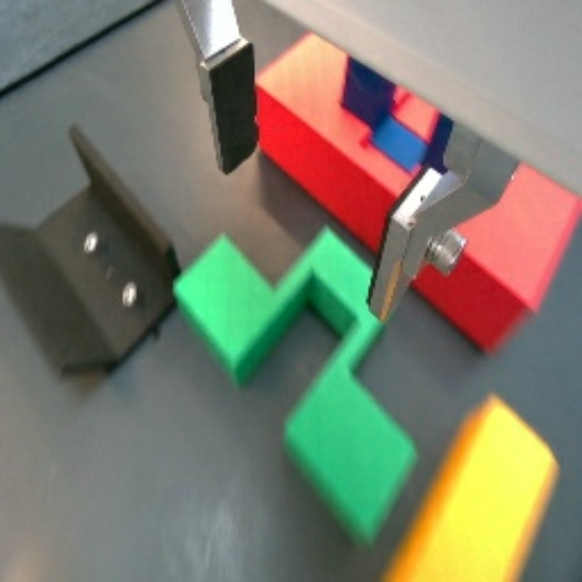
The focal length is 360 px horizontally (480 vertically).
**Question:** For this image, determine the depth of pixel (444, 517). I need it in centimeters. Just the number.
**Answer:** 17.6

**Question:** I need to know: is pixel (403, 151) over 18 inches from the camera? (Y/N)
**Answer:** N

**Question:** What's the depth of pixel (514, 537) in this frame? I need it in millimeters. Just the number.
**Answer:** 173

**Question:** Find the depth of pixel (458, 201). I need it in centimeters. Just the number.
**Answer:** 9.7

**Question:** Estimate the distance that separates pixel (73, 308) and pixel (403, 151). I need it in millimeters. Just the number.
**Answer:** 252

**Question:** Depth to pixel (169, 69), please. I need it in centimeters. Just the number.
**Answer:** 37.1

